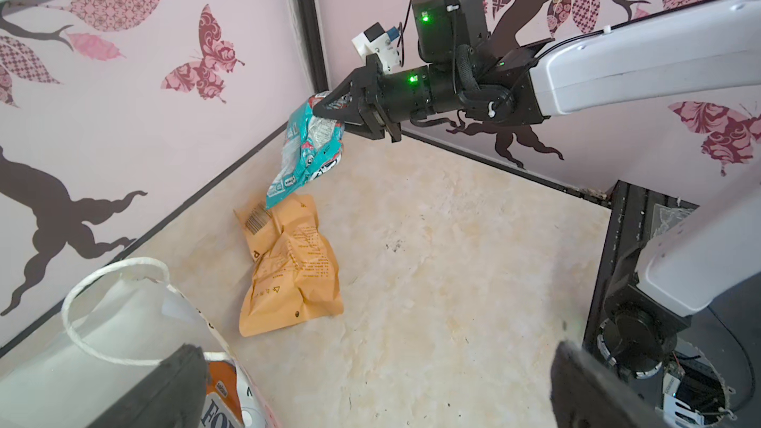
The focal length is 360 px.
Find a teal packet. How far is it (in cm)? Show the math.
Pixel: (312, 148)
Opposite edges: (283, 146), (337, 162)
Span in pixels = √((337 - 283)² + (162 - 146)²) = 56 px
Actual span ≈ 7.5 cm
Depth = focal length · actual span / span in pixels = 360 · 7.5 / 56 = 48.2 cm
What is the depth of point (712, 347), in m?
0.455
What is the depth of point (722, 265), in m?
0.305
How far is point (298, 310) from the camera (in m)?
0.524
